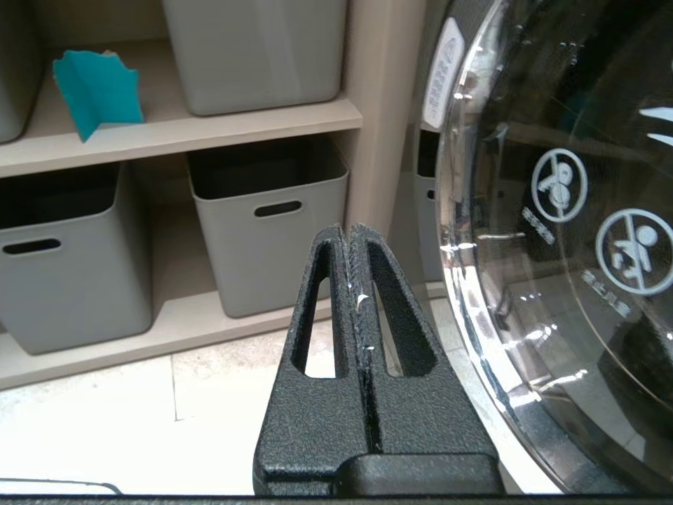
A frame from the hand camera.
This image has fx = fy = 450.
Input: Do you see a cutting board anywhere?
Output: no
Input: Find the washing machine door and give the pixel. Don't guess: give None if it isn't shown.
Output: [594, 211]
